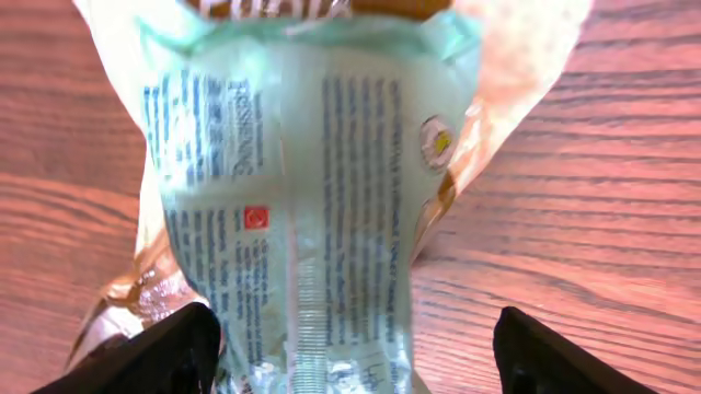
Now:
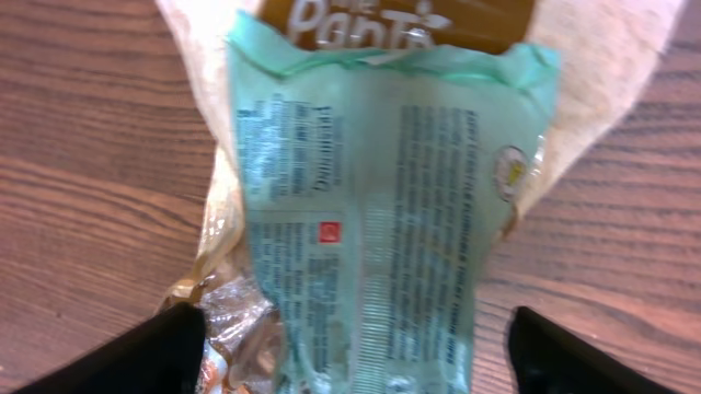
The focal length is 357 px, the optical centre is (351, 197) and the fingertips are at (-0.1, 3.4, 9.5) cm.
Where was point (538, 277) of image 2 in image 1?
[484, 252]
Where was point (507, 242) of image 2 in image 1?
[452, 219]
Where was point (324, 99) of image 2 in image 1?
[238, 74]
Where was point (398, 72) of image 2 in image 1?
[315, 43]
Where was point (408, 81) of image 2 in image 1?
[326, 52]
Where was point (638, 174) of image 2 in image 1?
[570, 145]
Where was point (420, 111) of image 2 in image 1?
[341, 83]
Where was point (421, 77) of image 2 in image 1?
[340, 47]
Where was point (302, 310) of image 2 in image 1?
[230, 302]
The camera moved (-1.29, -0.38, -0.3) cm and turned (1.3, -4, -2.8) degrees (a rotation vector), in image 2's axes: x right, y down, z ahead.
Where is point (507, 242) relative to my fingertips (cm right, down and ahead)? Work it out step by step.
Same point in image 1: (452, 219)
Lens distortion: small
With the camera's turn undone = (452, 219) rotated by (-1.3, 4, 2.8) degrees = (478, 233)
Disparity in x = 478 - 507 = -29 px
Pixels from centre = 478 - 351 = 127 px
Depth = (focal length * move right - pixels from centre * move ahead) / disparity = (357 * (-1.29) - 127 * (-0.3)) / (-29) = (-460.53 - (-38.1)) / (-29) = -422.43 / (-29) = 14.6 cm
Right of the camera = (x - centre x) * depth / focal length = (507 - 351) * 14.6 / 357 = 6.4 cm
Down from the camera = (y - centre y) * depth / focal length = (242 - 197) * 14.6 / 357 = 1.8 cm
Offset = (right, down, depth) - fingertips = (6.4, 1.8, 14.6) - (-0.1, 3.4, 9.5) = (6.5, -1.6, 5.1) cm
If I closed now, would that point be between the fingertips? no
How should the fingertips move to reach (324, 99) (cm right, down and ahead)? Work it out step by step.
Same point in image 1: (238, 74)
Lens distortion: small
With the camera's turn undone = (238, 74) rotated by (-1.3, 4, 2.8) degrees = (271, 81)
Disparity in x = 271 - 324 = -53 px
Pixels from centre = 271 - 351 = -80 px
Depth = (focal length * move right - pixels from centre * move ahead) / disparity = (357 * (-1.29) - (-80) * (-0.3)) / (-53) = (-460.53 - 24) / (-53) = -484.53 / (-53) = 9.1 cm
Right of the camera = (x - centre x) * depth / focal length = (324 - 351) * 9.1 / 357 = -0.7 cm
Down from the camera = (y - centre y) * depth / focal length = (99 - 197) * 9.1 / 357 = -2.5 cm
Offset = (right, down, depth) - fingertips = (-0.7, -2.5, 9.1) - (-0.1, 3.4, 9.5) = (-0.6, -5.9, -0.4) cm
If I closed now, would that point be between the fingertips? no
